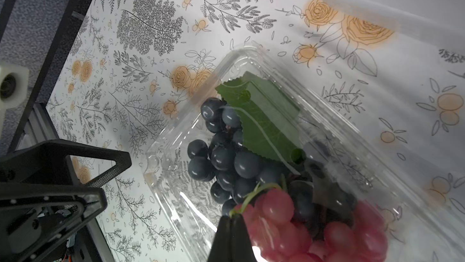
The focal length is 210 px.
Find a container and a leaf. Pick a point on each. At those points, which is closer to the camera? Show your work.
Container: pixel (434, 261), depth ≈ 13.6 cm
Leaf: pixel (366, 65), depth ≈ 17.2 cm
Comparison: 13.6 < 17.2
Closer: container
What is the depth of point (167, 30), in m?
0.298
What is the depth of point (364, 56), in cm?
17.3
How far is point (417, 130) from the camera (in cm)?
15.0
